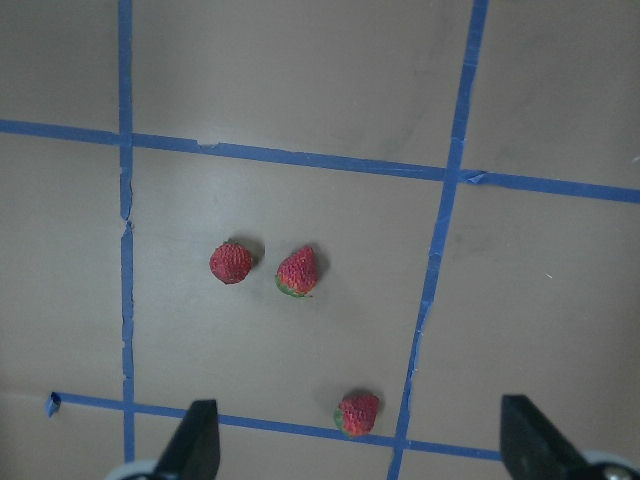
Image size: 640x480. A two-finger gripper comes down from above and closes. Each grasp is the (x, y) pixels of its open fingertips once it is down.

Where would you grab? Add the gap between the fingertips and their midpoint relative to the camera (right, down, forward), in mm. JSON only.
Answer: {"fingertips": [[207, 238], [262, 278]], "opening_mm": 52, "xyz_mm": [-67, 13, 359]}

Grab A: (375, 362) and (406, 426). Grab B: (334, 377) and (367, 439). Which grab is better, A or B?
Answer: B

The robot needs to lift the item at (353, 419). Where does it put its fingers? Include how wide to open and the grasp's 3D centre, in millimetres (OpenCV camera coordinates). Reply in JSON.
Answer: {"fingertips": [[321, 409], [391, 404]], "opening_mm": 60, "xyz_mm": [29, 139, 391]}

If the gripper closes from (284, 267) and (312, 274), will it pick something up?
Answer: No

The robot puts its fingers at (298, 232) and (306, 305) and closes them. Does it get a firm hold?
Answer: Yes

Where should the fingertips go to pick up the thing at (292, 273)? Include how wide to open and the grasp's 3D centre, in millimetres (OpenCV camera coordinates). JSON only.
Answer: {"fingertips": [[266, 260], [330, 281]], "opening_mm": 53, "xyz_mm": [-18, 23, 360]}

